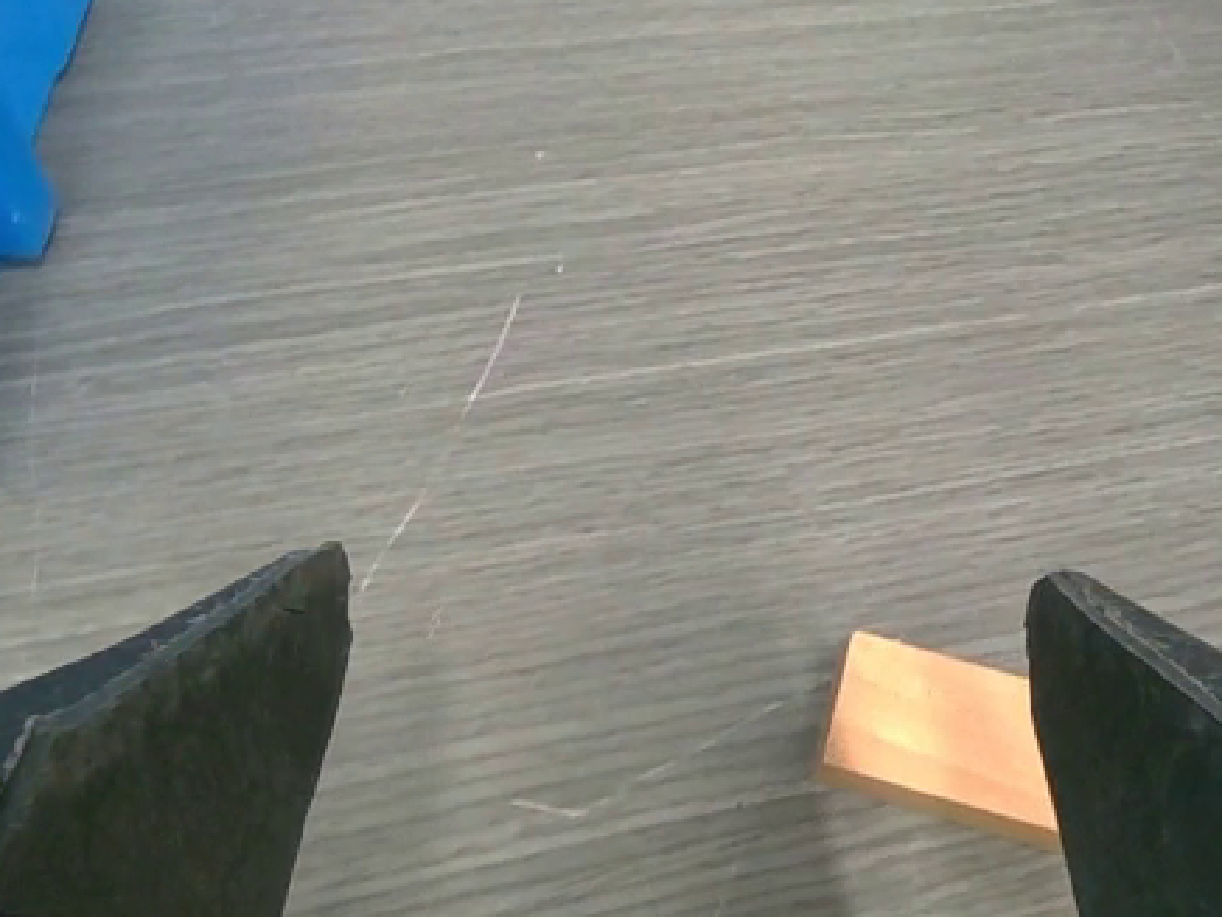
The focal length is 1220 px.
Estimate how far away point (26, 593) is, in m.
0.215
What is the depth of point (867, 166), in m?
0.290
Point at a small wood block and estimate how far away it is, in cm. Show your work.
Position in the image: (931, 730)
Edges: (934, 812), (978, 664)
Size in the image = √((978 - 934)² + (812 - 664)²) = 154 px
Actual size ≈ 2.7 cm
Distance from the camera = focal length · actual size / size in the image = 1220 · 2.7 / 154 = 21.4 cm
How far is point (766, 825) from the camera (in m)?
0.210
